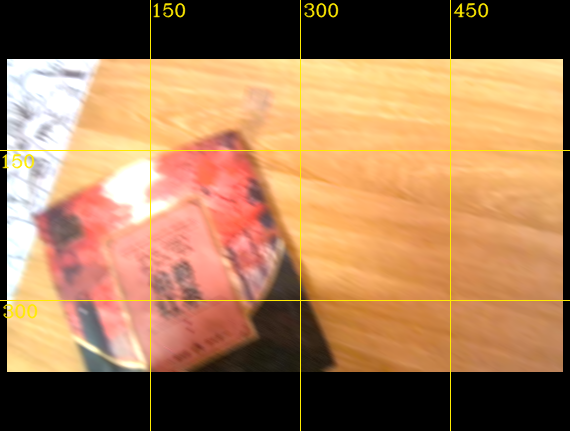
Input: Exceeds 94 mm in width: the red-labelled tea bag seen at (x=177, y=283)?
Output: No
